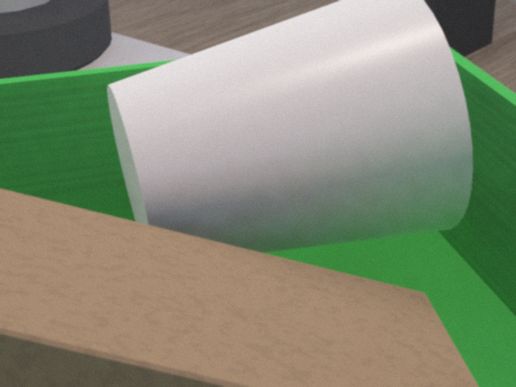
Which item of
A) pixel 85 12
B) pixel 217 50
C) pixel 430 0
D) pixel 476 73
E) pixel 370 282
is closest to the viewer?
pixel 370 282

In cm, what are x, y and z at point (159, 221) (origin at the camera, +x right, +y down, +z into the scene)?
(-2.8, 0.8, 29.2)

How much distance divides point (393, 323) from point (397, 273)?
0.422 feet

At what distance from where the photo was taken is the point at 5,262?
0.22 m

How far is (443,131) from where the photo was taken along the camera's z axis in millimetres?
294

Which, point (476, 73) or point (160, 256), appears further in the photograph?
point (476, 73)

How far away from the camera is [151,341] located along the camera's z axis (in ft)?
0.64

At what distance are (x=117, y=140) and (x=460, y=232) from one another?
135mm

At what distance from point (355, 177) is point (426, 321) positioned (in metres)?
0.06

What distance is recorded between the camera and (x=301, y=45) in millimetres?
300

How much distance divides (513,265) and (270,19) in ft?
9.73

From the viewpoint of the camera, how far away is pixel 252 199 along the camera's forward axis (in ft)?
0.96

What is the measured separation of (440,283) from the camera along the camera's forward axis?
36.7cm

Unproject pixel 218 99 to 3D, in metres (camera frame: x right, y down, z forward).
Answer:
(-0.011, -0.027, 0.292)

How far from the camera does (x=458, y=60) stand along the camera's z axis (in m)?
0.37

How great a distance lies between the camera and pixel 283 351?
209mm
